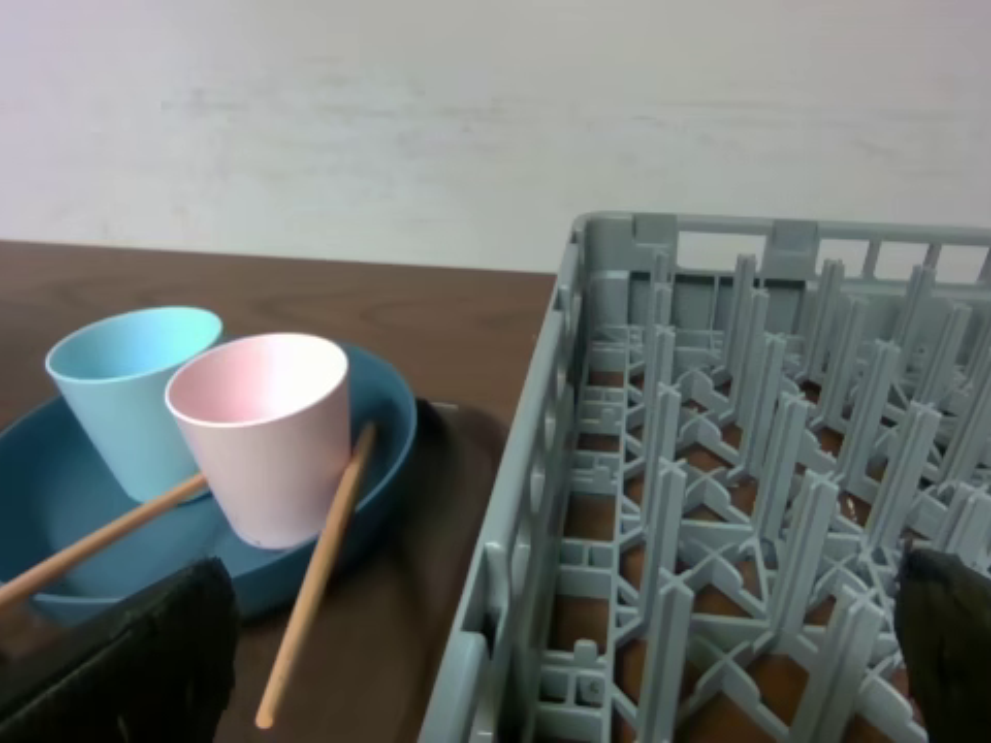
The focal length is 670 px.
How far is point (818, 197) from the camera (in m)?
0.561
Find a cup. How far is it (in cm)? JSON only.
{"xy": [257, 395], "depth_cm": 32.7}
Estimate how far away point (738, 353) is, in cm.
44.7
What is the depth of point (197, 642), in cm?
8.7
